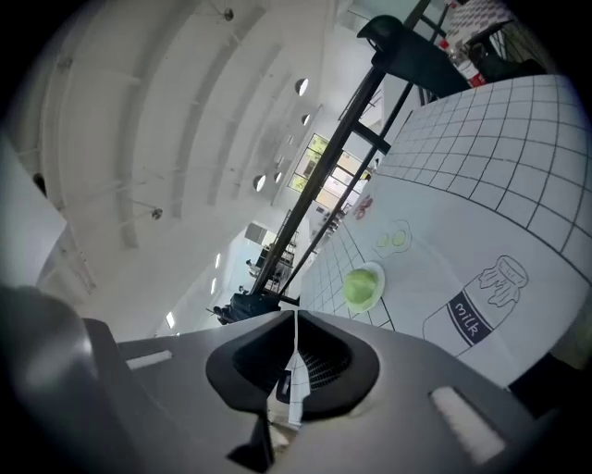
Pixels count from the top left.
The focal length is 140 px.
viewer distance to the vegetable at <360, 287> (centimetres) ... 36.9
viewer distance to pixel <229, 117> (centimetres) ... 275.1
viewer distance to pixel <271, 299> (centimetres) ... 111.9
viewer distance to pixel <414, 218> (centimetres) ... 31.1
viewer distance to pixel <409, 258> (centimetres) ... 28.5
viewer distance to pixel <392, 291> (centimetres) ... 29.1
